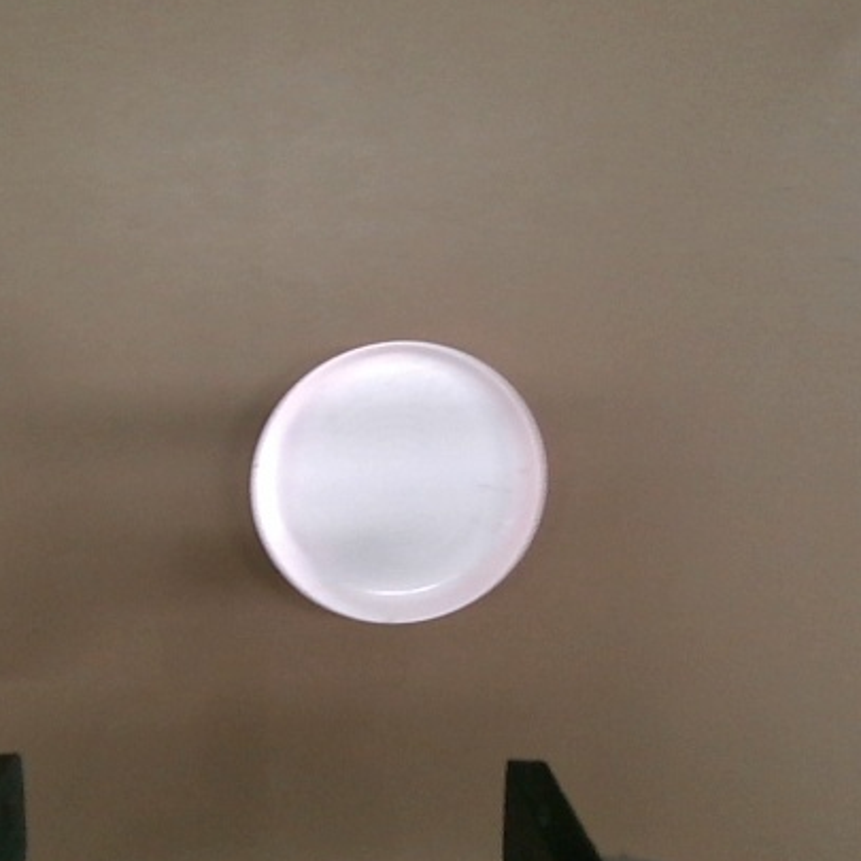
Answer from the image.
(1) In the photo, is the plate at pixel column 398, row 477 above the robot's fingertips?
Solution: Yes.
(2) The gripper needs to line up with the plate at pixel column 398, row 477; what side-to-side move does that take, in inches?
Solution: 2.4 in right.
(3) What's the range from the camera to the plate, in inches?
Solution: 21.2 in or so.
